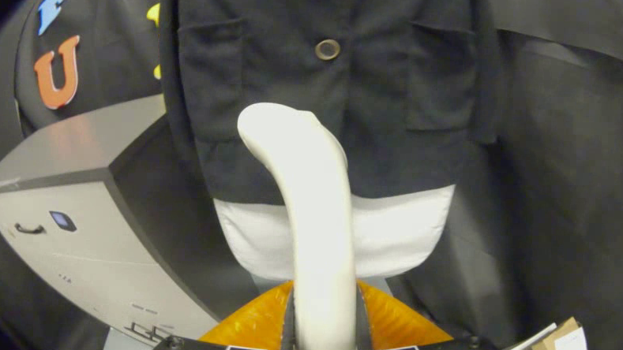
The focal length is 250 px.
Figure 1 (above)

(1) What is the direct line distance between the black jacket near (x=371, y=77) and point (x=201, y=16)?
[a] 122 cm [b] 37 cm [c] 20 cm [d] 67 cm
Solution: c
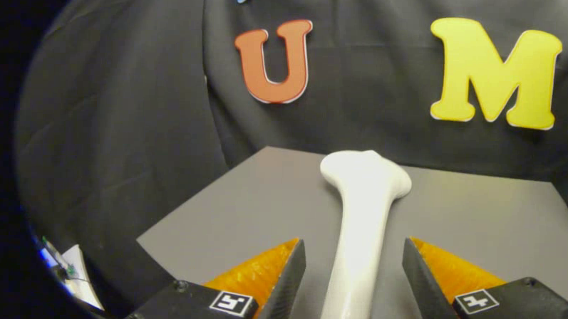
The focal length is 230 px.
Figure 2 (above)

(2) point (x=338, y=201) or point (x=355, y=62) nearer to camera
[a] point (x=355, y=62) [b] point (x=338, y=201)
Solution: b
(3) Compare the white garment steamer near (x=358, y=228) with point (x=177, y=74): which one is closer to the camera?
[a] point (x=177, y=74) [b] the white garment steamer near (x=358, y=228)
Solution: b
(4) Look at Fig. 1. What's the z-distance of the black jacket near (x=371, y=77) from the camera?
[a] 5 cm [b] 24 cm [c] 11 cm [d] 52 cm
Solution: b
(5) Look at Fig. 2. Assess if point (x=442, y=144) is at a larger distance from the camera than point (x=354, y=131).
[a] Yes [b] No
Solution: b
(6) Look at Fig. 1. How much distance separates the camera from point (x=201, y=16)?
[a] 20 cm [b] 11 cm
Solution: a
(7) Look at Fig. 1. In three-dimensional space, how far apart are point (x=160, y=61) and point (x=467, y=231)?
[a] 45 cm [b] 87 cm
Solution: b
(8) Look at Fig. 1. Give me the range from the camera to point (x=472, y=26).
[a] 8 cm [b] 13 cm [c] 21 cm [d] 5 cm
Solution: c
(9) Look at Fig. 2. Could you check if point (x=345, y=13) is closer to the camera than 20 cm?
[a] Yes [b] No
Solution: b
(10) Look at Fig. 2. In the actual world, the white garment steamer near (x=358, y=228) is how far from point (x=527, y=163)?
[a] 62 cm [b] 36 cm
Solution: a
